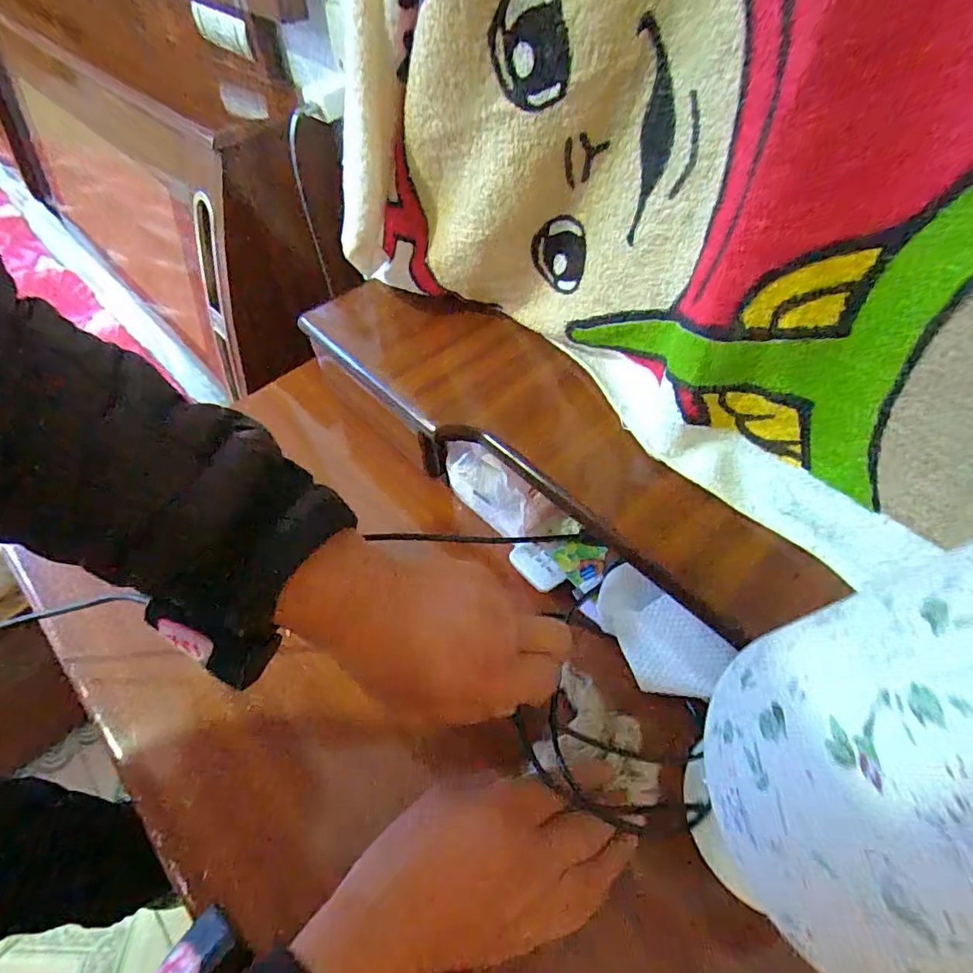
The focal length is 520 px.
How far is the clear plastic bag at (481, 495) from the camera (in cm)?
44.5
